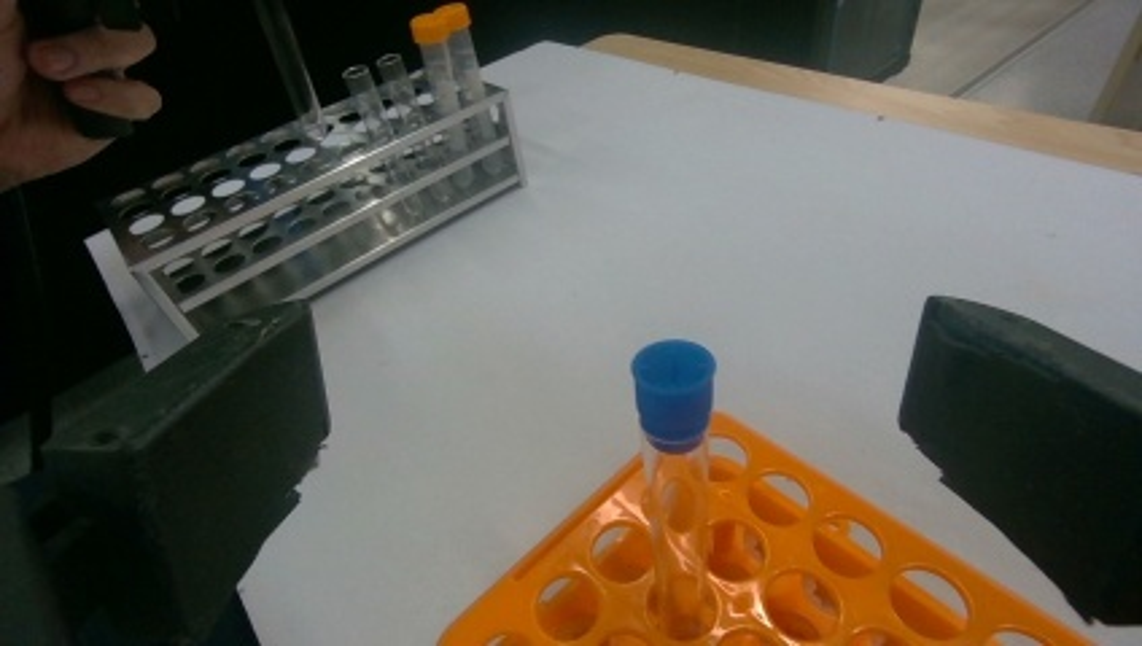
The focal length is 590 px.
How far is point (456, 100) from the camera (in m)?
0.374
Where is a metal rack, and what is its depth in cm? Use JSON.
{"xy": [329, 213], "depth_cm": 36.0}
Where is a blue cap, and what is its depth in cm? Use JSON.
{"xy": [672, 367], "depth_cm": 11.7}
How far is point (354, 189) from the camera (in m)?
0.363
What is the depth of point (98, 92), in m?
0.294
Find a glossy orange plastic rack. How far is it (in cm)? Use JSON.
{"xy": [825, 574], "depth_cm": 15.9}
